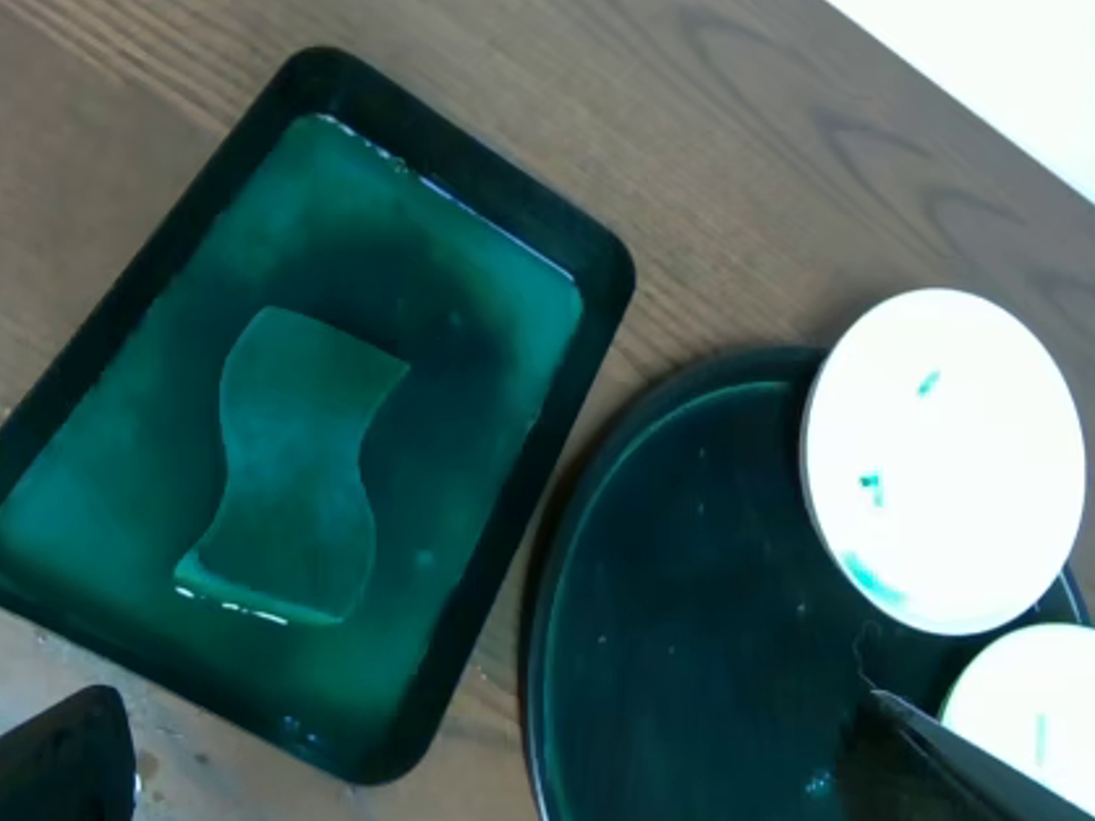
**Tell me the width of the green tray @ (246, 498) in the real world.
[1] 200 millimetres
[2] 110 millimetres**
[1] 200 millimetres

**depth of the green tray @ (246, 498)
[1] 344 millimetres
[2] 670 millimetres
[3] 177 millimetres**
[1] 344 millimetres

